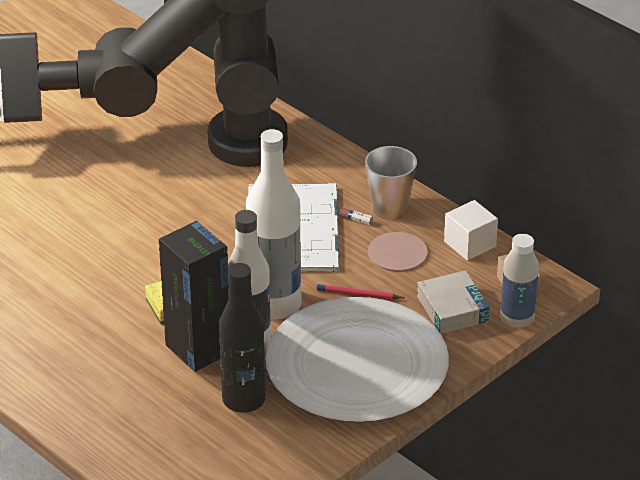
From the lens, the spot at <519, 108> is about 3.43 meters away.
In this image, the depth of the spot at <88, 281> is roughly 3.13 meters.
The range from the camera to the coaster at <397, 251> is 3.17 meters.
The camera depth at the box at <453, 302> is 3.04 meters.
The estimated depth of the block at <470, 230> from the camera is 3.13 meters.
The cup at <390, 180> sits 3.17 meters from the camera.
